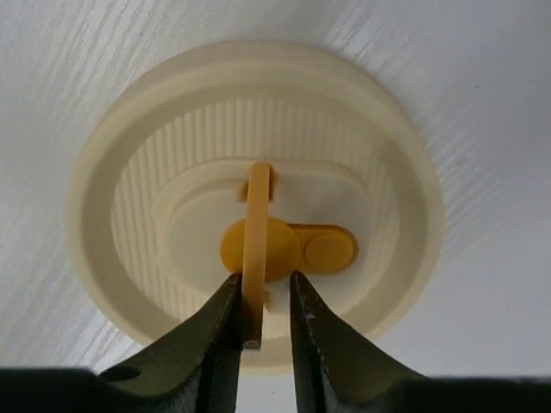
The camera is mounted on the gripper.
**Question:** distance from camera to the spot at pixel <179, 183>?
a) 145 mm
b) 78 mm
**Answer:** a)

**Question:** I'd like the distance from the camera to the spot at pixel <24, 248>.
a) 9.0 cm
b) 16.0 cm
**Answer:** b)

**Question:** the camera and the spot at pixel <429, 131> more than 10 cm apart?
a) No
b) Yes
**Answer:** b)

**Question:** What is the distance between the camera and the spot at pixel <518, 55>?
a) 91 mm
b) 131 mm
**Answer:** b)

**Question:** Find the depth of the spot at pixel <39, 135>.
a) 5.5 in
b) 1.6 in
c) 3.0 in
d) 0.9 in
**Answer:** a)

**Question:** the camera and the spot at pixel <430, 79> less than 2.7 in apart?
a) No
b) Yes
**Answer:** a)

